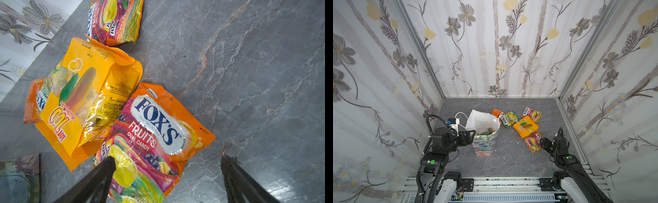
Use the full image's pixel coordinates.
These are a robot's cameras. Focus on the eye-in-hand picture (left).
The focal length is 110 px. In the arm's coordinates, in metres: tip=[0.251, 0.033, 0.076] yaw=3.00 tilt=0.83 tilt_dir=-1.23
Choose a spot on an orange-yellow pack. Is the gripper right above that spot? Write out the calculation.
Orange-yellow pack: at (91, 98)
Where the gripper would land: (180, 153)
Gap right in the picture ~ -0.118 m
Gap up in the picture ~ 0.066 m
Picture right, in the arm's axes = (cos(yaw), sin(yaw)) = (cos(3.00), sin(3.00)) = (-0.990, 0.141)
Picture up, in the arm's axes = (-sin(yaw), cos(yaw)) = (-0.141, -0.990)
Move = gap right * picture right + gap up * picture up = -0.118 * (-0.990, 0.141) + 0.066 * (-0.141, -0.990) = (0.108, -0.082) m
Goal = tip + move = (0.251, 0.033) + (0.108, -0.082) = (0.359, -0.049) m
Distance to move = sqrt(0.108**2 + (-0.082)**2) = 0.136 m
Lined up (within 0.02 m)? 0.136 >= 0.02, so no
